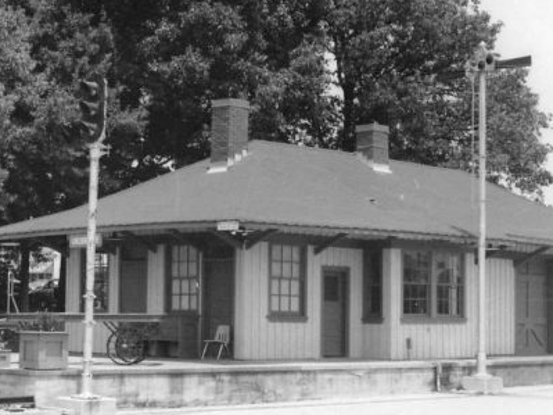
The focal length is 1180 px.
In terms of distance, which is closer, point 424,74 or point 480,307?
point 480,307

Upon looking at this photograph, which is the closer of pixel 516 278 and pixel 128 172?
pixel 516 278

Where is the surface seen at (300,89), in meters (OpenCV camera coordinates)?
(0.82, -4.12, 41.22)

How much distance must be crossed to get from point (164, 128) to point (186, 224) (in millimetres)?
19579

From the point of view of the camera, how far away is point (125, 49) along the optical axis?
40421 mm

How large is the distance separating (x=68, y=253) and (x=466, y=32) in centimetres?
2282

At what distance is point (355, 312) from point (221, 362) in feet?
15.1

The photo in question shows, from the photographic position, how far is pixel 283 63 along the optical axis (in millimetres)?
43215

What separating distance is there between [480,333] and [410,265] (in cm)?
362

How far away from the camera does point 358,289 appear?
26.0 meters

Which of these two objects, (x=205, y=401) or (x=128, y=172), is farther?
(x=128, y=172)

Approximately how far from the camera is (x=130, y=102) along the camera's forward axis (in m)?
41.0

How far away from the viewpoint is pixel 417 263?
86.6 feet

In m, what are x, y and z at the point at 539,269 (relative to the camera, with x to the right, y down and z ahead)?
(6.86, 1.62, 30.57)

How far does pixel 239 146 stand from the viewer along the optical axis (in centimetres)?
2778

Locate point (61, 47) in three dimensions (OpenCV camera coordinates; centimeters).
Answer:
(-677, -502, 3727)

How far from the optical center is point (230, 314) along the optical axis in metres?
23.8

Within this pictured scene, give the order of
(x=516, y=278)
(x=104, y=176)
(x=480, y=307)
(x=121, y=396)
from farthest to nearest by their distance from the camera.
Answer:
(x=104, y=176) → (x=516, y=278) → (x=480, y=307) → (x=121, y=396)

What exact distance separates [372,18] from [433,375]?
77.1ft

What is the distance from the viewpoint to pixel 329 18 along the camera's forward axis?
44.0 m

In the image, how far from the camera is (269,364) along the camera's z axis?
21.7 m

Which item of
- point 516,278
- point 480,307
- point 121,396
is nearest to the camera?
point 121,396

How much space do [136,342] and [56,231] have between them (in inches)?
192
